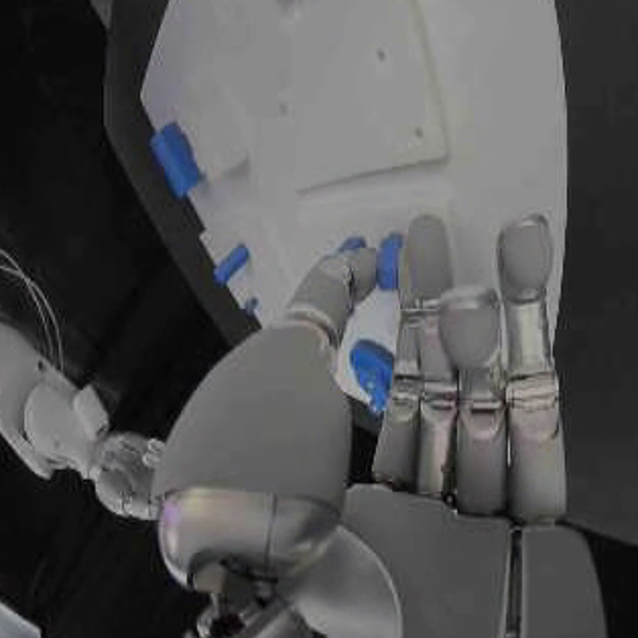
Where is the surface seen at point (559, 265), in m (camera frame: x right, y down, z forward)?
(0.104, -0.020, 0.088)

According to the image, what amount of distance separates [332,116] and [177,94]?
0.191 meters

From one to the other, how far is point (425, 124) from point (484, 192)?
0.035m

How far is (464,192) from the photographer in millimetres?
106

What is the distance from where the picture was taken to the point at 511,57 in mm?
63

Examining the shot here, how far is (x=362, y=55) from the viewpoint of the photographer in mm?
94

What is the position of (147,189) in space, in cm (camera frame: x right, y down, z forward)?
(-36.5, -21.3, 49.7)

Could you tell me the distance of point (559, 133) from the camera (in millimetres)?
64

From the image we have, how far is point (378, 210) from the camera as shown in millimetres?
139

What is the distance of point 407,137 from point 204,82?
15.7 cm

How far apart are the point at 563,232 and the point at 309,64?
0.132m

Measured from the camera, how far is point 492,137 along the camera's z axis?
3.30 inches

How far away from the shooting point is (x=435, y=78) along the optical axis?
86 millimetres

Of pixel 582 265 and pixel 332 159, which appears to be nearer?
pixel 582 265

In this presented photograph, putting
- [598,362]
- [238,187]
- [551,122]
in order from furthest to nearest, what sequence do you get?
[238,187]
[598,362]
[551,122]

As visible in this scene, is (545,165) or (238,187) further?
(238,187)

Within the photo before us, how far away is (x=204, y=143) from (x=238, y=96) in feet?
0.146

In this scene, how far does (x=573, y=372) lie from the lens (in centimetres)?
11.2

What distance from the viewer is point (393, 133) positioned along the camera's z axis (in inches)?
4.19

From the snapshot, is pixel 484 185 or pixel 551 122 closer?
pixel 551 122

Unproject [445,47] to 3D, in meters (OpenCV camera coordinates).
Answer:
(0.044, -0.084, 0.077)

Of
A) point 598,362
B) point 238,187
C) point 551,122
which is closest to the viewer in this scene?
point 551,122

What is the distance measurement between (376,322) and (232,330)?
1.651 ft
